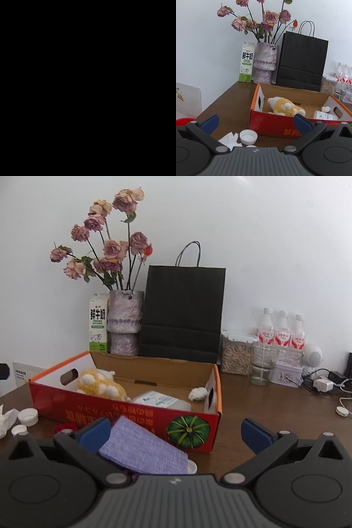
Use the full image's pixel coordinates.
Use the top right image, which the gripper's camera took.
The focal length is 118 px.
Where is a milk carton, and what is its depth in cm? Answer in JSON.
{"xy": [246, 62], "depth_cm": 67.3}
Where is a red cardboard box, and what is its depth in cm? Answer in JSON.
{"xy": [273, 126], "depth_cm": 27.0}
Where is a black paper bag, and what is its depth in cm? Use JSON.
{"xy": [302, 62], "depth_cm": 60.8}
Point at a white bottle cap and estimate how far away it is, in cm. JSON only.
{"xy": [248, 137], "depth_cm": 25.5}
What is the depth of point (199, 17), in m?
0.73
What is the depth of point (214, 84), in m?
0.86
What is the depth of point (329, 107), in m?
0.42
